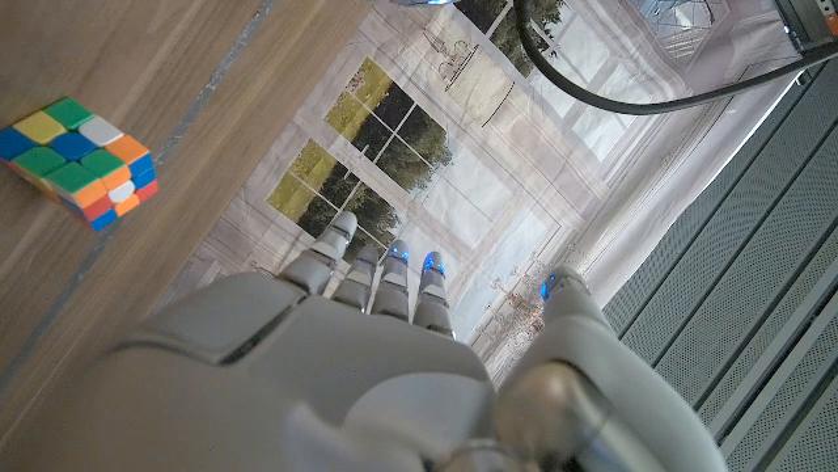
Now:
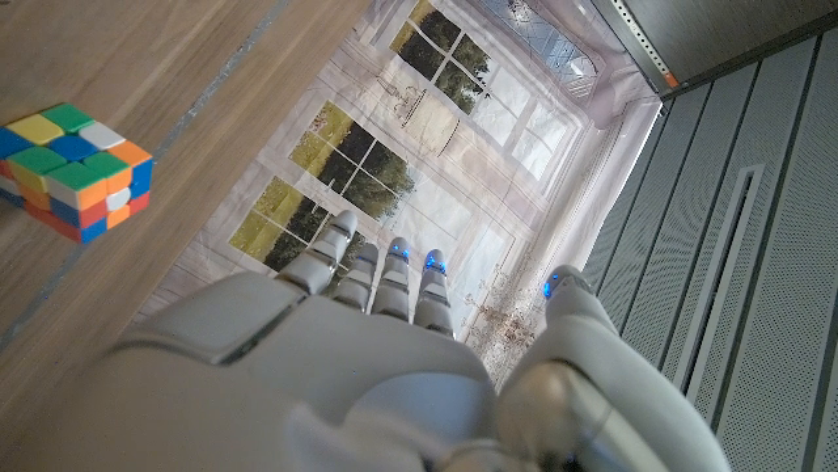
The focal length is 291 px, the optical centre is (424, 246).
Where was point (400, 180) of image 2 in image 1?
[436, 151]
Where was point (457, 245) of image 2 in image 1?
[491, 227]
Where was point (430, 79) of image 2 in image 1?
[485, 31]
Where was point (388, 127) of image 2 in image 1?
[430, 90]
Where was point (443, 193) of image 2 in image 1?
[483, 169]
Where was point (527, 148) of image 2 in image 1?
[593, 122]
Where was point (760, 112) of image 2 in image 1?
out of view
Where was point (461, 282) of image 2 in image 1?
[490, 265]
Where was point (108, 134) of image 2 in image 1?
[106, 129]
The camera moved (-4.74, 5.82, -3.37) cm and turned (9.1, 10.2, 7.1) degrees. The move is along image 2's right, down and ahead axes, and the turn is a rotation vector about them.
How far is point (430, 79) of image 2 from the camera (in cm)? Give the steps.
Same point in image 1: (485, 31)
Lens distortion: small, but non-square pixels can throw off triangulation
Depth by eye ≈ 71.0 cm
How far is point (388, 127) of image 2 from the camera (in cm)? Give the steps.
Same point in image 1: (430, 90)
Lens distortion: small, but non-square pixels can throw off triangulation
Depth by eye ≈ 67.4 cm
